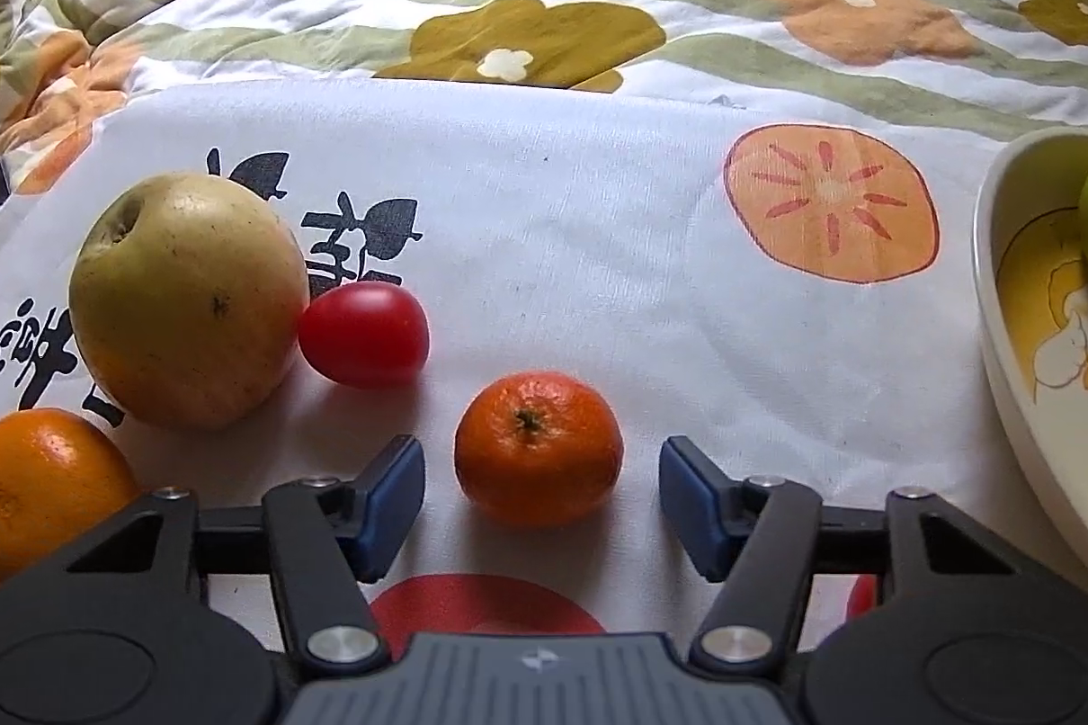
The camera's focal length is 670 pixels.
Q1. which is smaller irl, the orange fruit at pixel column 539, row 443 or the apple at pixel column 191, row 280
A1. The orange fruit.

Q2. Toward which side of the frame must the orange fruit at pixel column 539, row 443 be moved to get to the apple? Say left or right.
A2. Left.

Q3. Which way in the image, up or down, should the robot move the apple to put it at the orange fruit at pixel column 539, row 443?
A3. Down.

